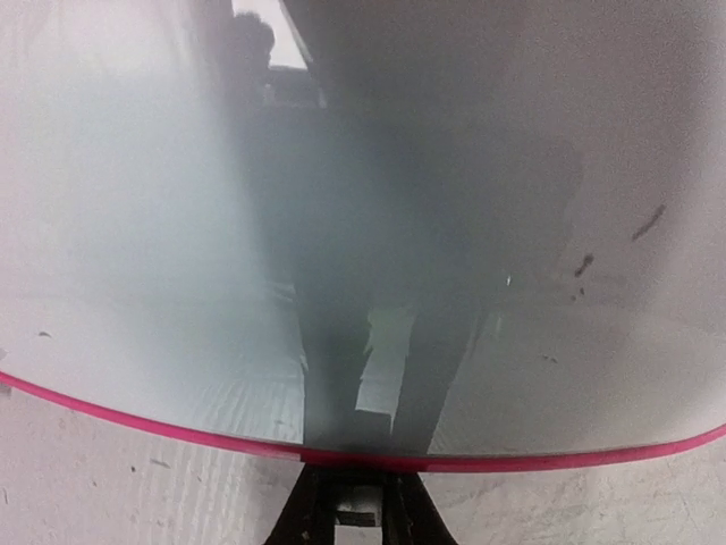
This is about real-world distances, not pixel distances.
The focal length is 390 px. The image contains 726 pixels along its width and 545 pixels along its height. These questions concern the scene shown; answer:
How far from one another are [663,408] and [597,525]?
42 mm

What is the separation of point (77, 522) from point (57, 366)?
6.7 centimetres

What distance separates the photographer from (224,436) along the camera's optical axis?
4.17 inches

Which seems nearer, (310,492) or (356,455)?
(310,492)

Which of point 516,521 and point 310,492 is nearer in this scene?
point 310,492

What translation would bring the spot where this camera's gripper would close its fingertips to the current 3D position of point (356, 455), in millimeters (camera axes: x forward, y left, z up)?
(6, 2, 1)

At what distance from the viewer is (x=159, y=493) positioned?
10.6 cm

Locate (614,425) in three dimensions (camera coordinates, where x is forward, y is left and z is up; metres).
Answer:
(0.092, -0.077, -0.045)

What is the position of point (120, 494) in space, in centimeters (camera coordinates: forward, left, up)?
(10.7, 8.4, -7.9)

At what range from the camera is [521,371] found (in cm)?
8.9

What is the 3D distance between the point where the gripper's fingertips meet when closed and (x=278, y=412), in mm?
27

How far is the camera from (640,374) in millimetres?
87

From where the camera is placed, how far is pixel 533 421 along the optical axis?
0.309 ft

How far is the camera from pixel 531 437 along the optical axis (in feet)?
0.314

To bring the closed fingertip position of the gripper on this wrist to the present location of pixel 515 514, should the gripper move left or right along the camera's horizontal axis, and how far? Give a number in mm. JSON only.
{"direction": "right", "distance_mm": 46}

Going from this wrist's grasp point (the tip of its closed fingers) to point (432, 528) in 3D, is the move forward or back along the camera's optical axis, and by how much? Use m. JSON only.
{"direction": "back", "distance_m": 0.034}

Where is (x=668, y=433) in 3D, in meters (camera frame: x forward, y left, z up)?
(0.091, -0.102, -0.051)

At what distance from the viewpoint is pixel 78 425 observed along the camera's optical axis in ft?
0.370

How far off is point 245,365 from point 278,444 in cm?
2.8

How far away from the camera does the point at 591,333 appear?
85 millimetres

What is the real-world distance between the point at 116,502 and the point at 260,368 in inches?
3.39

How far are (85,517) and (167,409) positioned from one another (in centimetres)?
7.1

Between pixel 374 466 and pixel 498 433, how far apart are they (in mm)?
35

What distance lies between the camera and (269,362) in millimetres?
95
